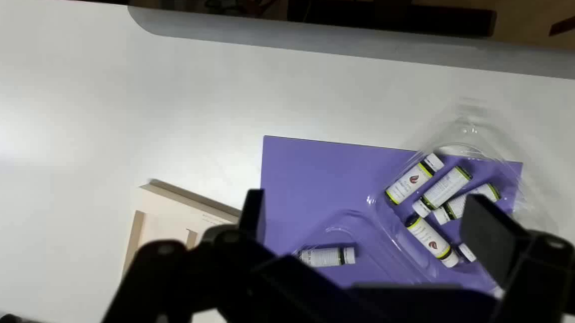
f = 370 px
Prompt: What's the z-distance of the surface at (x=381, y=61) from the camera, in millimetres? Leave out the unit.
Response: 455

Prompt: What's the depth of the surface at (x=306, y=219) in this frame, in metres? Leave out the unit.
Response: 0.517

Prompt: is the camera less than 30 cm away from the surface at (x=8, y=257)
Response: No

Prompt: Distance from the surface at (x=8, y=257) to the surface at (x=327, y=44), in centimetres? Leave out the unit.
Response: 63.3

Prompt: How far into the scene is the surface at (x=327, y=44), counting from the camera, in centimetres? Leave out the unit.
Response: 46.5

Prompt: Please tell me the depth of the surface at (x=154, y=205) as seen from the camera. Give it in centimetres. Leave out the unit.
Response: 52.9

